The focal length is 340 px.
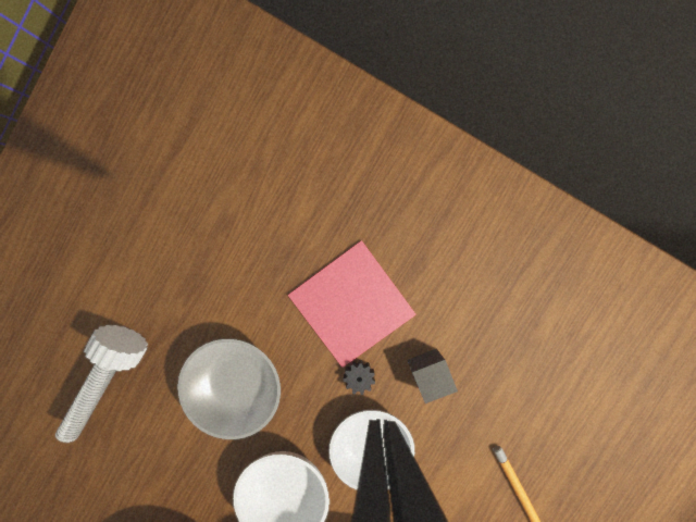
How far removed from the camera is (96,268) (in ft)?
1.151

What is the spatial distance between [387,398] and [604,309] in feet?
0.787

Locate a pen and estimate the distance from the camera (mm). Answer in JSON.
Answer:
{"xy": [516, 484], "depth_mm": 350}

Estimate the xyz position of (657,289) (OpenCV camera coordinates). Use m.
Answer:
(0.314, 0.029, 0.343)

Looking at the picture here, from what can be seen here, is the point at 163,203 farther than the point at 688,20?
Yes

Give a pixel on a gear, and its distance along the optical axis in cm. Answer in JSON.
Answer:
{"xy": [357, 381], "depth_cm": 34.2}

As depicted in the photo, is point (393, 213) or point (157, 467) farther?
point (157, 467)

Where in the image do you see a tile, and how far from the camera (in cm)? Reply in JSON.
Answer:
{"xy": [351, 303], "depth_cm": 34.5}

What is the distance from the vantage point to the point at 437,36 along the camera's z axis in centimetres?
39.3

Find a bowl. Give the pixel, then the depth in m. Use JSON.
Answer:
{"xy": [353, 440], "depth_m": 0.355}

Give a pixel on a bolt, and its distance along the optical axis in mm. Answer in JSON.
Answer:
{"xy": [109, 355], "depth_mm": 309}

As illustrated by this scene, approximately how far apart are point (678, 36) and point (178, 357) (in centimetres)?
51.2

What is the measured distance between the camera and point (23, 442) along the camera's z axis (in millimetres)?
365

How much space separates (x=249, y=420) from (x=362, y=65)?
21.33 inches

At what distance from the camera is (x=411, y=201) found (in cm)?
34.1

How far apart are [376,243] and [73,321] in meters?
0.328

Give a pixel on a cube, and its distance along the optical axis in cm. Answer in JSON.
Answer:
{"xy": [432, 375], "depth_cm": 31.9}

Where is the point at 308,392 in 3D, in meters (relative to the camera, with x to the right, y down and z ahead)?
(-0.042, 0.138, 0.356)

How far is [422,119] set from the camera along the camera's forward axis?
0.336 m

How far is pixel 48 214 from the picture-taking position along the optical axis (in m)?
0.348

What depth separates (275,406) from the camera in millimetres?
329

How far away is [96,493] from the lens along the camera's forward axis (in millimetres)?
367
